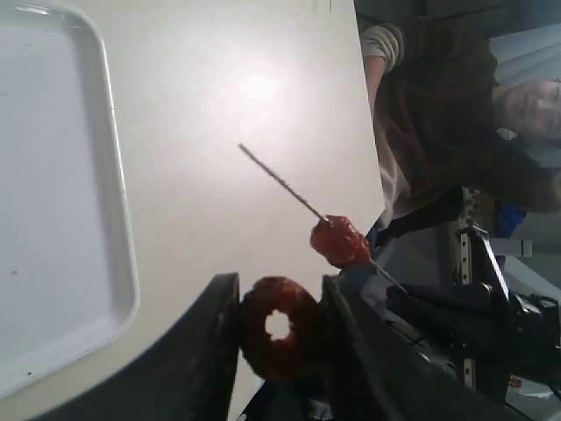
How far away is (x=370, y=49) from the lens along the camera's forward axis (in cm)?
125.4

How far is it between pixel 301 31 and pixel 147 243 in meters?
0.411

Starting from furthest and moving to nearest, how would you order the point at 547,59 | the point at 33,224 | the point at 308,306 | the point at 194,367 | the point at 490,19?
the point at 490,19, the point at 547,59, the point at 33,224, the point at 308,306, the point at 194,367

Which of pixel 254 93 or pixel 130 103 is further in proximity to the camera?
pixel 254 93

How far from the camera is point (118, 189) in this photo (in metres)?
0.367

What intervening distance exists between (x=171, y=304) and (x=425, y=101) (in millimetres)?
1085

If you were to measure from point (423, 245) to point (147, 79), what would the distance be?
178.4 cm

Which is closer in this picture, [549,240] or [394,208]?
[394,208]

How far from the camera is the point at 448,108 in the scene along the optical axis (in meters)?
1.280

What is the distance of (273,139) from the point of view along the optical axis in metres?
0.572

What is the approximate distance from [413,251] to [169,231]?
5.732 ft

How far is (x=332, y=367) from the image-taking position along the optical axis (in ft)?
0.332

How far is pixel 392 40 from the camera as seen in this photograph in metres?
1.269

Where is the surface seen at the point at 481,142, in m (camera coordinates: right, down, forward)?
(0.611, -0.147, 1.310)

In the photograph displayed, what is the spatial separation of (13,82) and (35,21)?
0.049 m

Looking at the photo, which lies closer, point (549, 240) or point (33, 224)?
point (33, 224)

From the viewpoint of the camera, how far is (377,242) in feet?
4.841

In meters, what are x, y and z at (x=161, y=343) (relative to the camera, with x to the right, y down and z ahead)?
(-0.022, 0.028, 0.081)

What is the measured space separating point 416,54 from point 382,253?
0.649m

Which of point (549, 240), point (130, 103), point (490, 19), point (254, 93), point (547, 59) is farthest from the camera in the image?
point (549, 240)

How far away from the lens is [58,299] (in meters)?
0.321

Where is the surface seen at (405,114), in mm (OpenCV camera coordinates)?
(374, -228, 1280)

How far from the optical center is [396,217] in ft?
4.812
